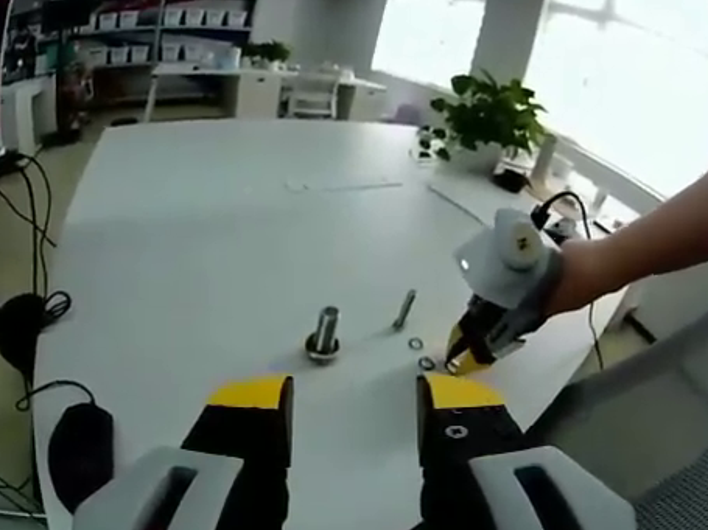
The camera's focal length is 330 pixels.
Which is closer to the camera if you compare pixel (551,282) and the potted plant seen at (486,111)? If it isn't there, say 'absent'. pixel (551,282)
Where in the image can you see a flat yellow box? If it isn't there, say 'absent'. absent
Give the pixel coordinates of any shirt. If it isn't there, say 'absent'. absent
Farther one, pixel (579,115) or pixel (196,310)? pixel (579,115)
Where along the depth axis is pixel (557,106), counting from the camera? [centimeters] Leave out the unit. 222.0
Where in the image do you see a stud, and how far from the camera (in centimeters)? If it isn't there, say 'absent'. (324,333), 32.7 centimeters
